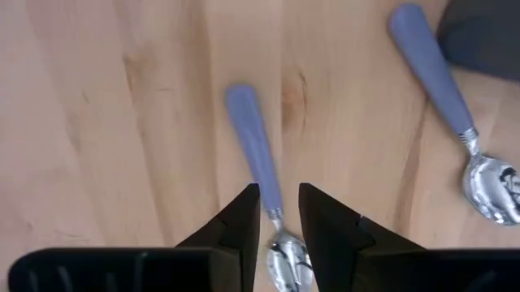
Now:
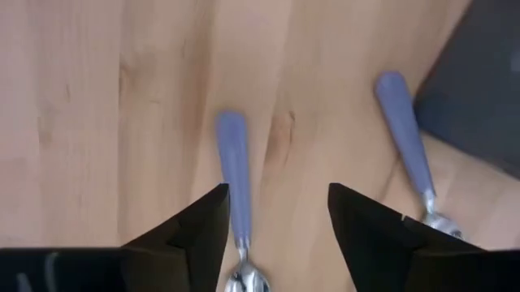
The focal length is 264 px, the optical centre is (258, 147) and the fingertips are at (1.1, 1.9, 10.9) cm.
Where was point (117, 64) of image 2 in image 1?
[121, 61]
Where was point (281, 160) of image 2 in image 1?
[299, 126]
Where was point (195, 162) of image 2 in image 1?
[214, 144]
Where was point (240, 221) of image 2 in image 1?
[269, 195]
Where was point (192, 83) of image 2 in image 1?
[194, 65]
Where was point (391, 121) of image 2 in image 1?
[412, 60]
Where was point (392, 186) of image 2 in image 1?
[425, 129]
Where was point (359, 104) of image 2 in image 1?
[374, 49]
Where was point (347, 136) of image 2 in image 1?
[366, 87]
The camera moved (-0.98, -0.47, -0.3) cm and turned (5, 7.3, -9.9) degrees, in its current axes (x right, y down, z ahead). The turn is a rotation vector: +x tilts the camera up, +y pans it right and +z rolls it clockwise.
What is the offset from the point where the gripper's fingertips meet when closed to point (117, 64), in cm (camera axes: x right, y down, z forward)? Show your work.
Same point in image 1: (121, 61)
Lens distortion: small
Corrected for the turn = (121, 61) rotated by (-5, -7.3, 9.9) degrees = (96, 54)
Disparity in x = 96 - 117 = -21 px
Pixels from centre = 96 - 258 = -162 px
Depth = (focal length * move right - pixels from centre * move ahead) / disparity = (264 * (-0.98) - (-162) * (-0.3)) / (-21) = (-258.72 - 48.6) / (-21) = -307.32 / (-21) = 14.6 cm
Right of the camera: about -7.9 cm
Down from the camera: about -4.7 cm
Offset = (right, down, depth) - fingertips = (-7.9, -4.7, 14.6) - (1.1, 1.9, 10.9) = (-9.0, -6.6, 3.7) cm
If I closed now, would that point be between the fingertips? no
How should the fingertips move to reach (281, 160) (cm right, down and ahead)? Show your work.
Same point in image 1: (299, 126)
Lens distortion: small
Corrected for the turn = (299, 126) rotated by (-5, -7.3, 9.9) degrees = (266, 153)
Disparity in x = 266 - 281 = -15 px
Pixels from centre = 266 - 258 = 8 px
Depth = (focal length * move right - pixels from centre * move ahead) / disparity = (264 * (-0.98) - 8 * (-0.3)) / (-15) = (-258.72 - (-2.4)) / (-15) = -256.32 / (-15) = 17.1 cm
Right of the camera = (x - centre x) * depth / focal length = (281 - 258) * 17.1 / 264 = 1.5 cm
Down from the camera = (y - centre y) * depth / focal length = (160 - 147) * 17.1 / 264 = 0.8 cm
Offset = (right, down, depth) - fingertips = (1.5, 0.8, 17.1) - (1.1, 1.9, 10.9) = (0.4, -1.1, 6.2) cm
If I closed now, would that point be between the fingertips? no
